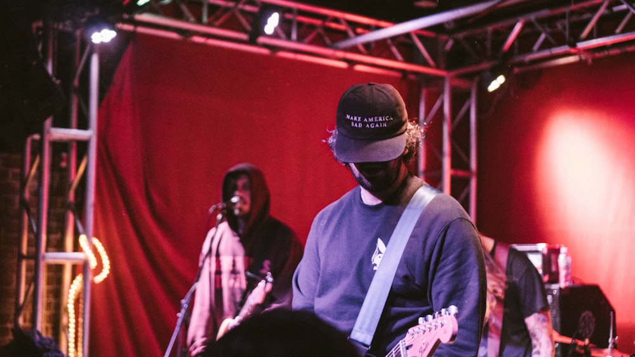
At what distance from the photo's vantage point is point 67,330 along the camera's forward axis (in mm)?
6781

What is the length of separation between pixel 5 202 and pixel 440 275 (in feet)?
19.1

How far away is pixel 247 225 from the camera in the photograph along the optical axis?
6129mm

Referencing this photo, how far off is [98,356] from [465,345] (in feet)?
18.7

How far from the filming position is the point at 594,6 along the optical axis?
8.24 m

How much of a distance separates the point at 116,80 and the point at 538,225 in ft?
18.8

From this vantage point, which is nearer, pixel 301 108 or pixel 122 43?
pixel 122 43

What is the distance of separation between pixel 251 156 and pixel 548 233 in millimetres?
4105

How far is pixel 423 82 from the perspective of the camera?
9.48m

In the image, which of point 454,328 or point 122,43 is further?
point 122,43

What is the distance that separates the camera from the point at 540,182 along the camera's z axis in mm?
9258

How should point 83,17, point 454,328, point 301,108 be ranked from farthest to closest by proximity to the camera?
point 301,108 → point 83,17 → point 454,328

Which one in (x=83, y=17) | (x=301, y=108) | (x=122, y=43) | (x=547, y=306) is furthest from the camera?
(x=301, y=108)

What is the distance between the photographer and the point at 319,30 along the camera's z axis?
8.41 m

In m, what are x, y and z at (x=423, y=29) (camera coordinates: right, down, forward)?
(1.33, -1.87, 8.60)

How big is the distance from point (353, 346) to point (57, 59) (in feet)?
21.9

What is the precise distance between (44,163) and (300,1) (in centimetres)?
320

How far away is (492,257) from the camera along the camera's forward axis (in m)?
5.20

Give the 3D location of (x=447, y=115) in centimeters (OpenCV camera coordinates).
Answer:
(172, -83, 911)

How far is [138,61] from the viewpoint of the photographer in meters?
7.48

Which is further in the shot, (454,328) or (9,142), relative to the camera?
(9,142)

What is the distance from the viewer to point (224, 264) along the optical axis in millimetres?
6023

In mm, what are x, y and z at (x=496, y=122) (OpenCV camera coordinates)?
(2556, -805, 9773)
